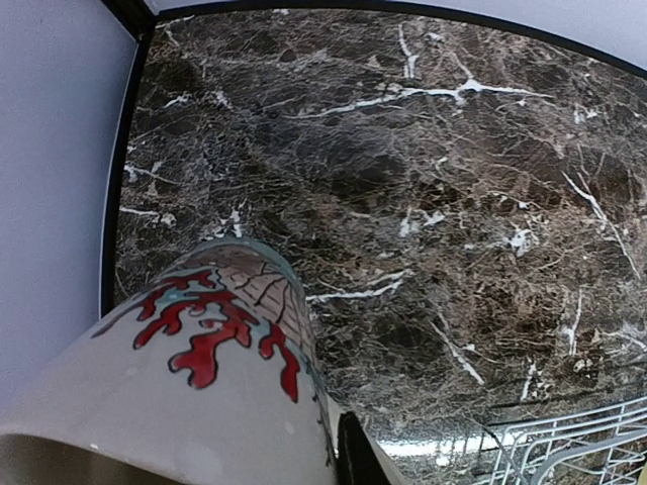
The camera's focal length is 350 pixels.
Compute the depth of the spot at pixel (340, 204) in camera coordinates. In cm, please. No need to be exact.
30 cm
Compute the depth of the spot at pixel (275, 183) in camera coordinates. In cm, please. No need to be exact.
31 cm
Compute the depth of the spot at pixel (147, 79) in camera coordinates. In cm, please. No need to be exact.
32 cm
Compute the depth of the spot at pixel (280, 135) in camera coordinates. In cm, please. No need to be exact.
31 cm
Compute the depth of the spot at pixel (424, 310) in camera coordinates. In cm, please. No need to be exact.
29 cm
